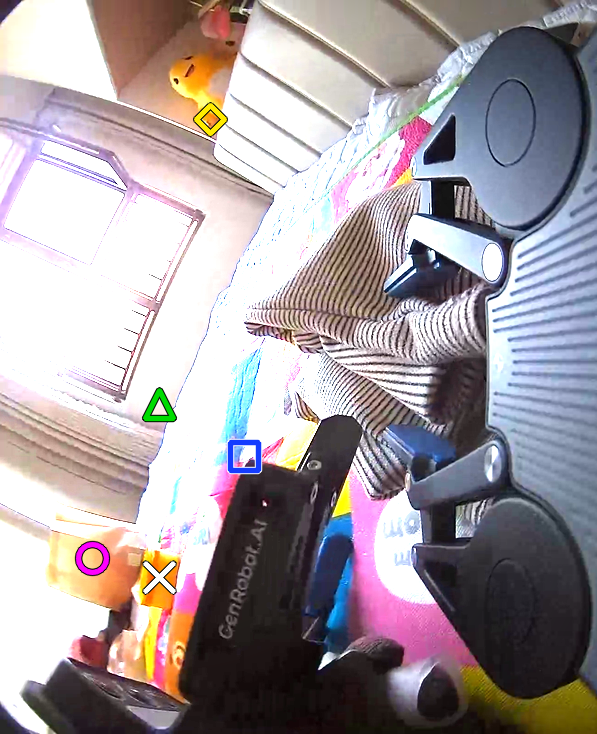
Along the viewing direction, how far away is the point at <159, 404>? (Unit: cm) 212.3 cm
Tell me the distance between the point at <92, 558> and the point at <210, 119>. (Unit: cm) 163.5 cm
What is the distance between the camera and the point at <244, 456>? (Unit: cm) 39.1 cm
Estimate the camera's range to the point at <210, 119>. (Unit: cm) 105.8 cm
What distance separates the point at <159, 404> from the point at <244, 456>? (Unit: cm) 197.3 cm
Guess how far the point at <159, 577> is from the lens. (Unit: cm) 45.6 cm
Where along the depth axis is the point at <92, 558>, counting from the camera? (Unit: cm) 79.8 cm
